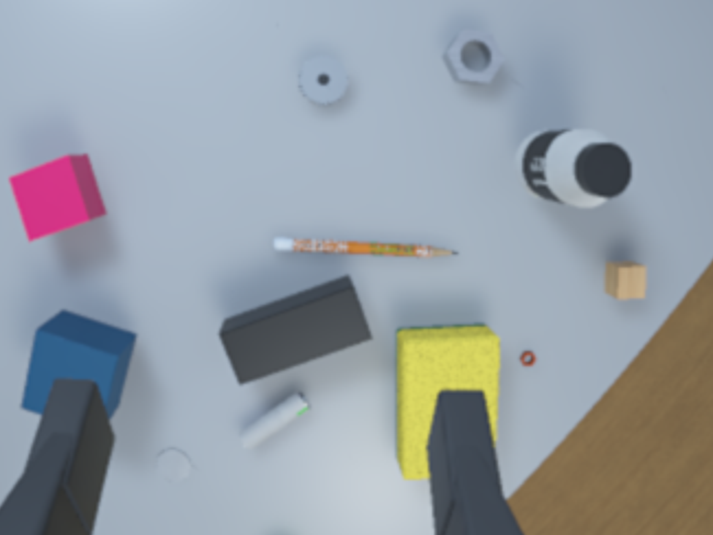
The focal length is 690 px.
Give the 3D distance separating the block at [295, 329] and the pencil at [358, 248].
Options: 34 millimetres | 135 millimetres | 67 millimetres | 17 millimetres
67 millimetres
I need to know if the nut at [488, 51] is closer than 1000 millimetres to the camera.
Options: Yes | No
Yes
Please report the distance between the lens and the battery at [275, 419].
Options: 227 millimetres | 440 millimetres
440 millimetres
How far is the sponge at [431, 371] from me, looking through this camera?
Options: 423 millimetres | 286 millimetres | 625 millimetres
423 millimetres
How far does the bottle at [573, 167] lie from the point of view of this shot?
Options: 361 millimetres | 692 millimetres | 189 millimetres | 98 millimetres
361 millimetres
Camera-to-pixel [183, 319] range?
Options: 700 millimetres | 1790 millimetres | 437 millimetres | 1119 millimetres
437 millimetres
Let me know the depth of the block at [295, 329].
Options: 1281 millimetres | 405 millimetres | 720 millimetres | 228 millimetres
405 millimetres
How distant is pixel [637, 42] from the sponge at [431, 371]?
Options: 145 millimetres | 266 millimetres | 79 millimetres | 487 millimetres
266 millimetres
